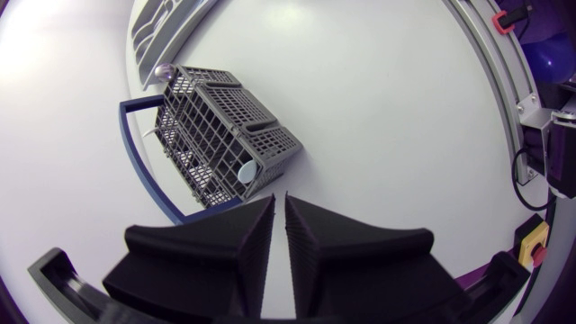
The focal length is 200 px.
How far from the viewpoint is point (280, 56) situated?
31.5 cm

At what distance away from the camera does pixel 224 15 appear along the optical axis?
35.1 cm

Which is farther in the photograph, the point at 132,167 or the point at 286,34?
the point at 132,167

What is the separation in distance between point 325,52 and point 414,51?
0.134m

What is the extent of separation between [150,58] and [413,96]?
62.8cm

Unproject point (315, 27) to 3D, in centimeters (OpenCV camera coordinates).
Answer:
(5.6, -18.6, 27.5)

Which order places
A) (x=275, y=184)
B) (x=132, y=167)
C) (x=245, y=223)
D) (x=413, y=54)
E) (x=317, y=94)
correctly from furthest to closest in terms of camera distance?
(x=132, y=167)
(x=275, y=184)
(x=317, y=94)
(x=413, y=54)
(x=245, y=223)

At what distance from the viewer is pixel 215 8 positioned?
14.13 inches

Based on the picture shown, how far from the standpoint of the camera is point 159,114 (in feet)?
1.027

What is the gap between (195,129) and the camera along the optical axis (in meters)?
0.285

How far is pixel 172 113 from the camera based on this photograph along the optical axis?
0.292 metres

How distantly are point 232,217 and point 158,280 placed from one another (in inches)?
1.52

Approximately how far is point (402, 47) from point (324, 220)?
0.274m

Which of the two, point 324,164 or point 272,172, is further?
point 324,164

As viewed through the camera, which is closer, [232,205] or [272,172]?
[232,205]

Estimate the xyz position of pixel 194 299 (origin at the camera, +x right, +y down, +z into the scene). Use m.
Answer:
(-0.016, 0.030, 0.029)

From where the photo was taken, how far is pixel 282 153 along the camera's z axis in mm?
267

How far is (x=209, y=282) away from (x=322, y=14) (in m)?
0.338

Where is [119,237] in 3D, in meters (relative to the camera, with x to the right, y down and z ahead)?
(-0.491, 0.277, 0.435)

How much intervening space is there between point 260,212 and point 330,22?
0.297 metres

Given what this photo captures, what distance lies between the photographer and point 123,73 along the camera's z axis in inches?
25.38

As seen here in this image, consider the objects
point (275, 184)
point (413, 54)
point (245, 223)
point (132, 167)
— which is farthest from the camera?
point (132, 167)

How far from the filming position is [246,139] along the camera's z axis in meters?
0.236
